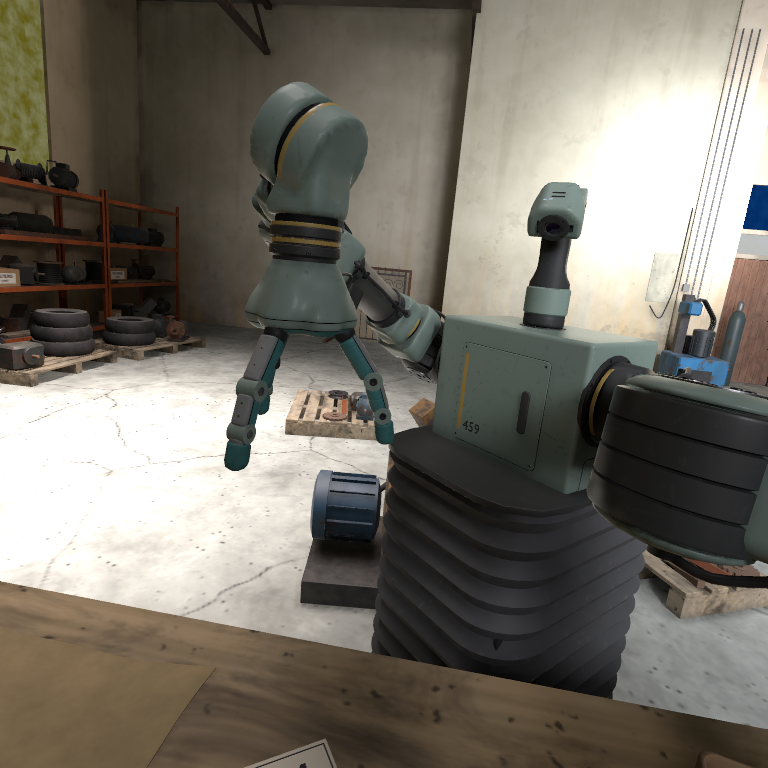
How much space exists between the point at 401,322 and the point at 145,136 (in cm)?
945.6

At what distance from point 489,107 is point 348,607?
243.07 inches

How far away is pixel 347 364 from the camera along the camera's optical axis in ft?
21.264

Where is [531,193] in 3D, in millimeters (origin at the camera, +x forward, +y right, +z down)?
(6292, 1856, -2398)

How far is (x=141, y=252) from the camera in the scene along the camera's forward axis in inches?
325.99

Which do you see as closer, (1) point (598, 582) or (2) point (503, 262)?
(1) point (598, 582)

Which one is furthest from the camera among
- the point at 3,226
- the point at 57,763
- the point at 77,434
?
the point at 3,226

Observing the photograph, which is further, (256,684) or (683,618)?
(683,618)

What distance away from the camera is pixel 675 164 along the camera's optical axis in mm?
5987

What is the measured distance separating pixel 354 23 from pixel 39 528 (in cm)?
812.3

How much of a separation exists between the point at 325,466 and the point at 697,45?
252.15 inches

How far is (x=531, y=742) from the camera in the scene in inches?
18.05

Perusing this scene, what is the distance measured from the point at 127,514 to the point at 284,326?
245.4 centimetres

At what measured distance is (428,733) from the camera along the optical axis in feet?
1.502

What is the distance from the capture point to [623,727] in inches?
19.02

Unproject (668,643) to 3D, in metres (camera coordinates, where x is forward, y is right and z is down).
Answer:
(1.894, 1.078, 0.983)

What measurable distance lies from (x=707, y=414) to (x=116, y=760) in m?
0.503

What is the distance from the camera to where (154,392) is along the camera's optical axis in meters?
4.479

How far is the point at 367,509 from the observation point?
6.549 ft

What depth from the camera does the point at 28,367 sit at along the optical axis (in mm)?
4391

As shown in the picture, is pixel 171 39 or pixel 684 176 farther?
pixel 171 39

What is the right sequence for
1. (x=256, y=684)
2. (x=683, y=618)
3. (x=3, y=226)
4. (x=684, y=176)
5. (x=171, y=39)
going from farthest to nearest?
(x=171, y=39), (x=684, y=176), (x=3, y=226), (x=683, y=618), (x=256, y=684)

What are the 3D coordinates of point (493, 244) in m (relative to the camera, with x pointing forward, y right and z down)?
(6.491, 1.422, -1.811)
